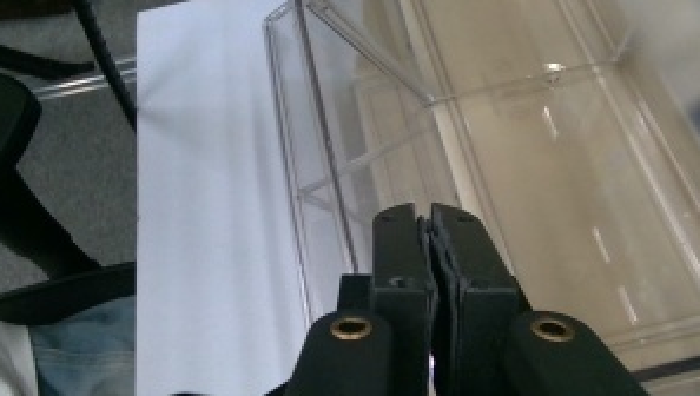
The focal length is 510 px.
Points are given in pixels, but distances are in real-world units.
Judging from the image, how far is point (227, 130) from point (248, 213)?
About 7.5 cm
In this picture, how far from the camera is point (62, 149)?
About 125.9 cm
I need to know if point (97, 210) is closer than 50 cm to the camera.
Nope
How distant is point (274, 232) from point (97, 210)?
About 96.5 cm
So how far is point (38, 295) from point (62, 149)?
About 80.7 cm
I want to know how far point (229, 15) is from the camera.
About 45.3 cm
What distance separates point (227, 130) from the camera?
About 40.2 cm
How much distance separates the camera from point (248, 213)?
About 36.9 cm
